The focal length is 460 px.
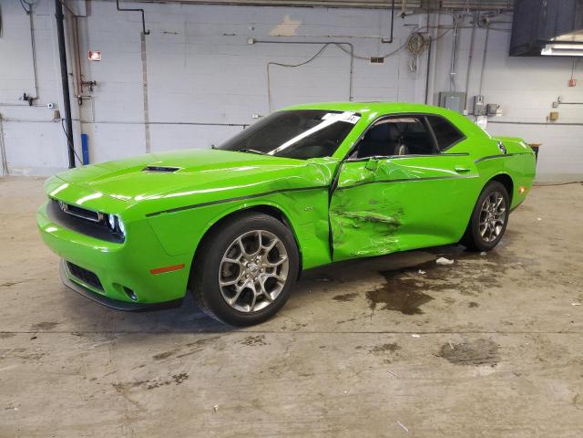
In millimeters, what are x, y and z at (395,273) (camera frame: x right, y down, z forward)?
(869, 452, 3803)

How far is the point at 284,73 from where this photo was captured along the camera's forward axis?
935cm

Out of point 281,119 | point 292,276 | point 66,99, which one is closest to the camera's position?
point 292,276

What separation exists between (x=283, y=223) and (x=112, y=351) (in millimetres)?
1240

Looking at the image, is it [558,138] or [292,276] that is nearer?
[292,276]

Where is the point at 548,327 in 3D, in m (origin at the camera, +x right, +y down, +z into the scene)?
(1.61, 0.67, 2.85)

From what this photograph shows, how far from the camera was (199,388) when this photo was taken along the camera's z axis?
2.20 meters

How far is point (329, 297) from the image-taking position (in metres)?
3.31

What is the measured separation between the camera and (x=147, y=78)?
30.3ft

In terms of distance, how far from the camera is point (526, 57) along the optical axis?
9.40 m

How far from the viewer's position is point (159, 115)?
9.43m

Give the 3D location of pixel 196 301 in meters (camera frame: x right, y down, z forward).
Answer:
(-0.56, 0.49, 2.69)

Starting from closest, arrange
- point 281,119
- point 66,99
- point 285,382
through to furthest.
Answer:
point 285,382 → point 281,119 → point 66,99

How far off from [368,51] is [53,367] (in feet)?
28.2

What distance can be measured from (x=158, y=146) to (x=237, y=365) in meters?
7.91

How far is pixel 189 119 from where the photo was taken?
948 centimetres

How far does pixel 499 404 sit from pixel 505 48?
30.0 feet

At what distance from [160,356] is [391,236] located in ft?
6.00

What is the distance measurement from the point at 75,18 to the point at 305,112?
756 cm

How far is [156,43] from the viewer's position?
9.12 meters

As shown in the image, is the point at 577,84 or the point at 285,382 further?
the point at 577,84

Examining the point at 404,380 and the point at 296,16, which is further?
the point at 296,16

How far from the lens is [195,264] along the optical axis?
2.57 metres
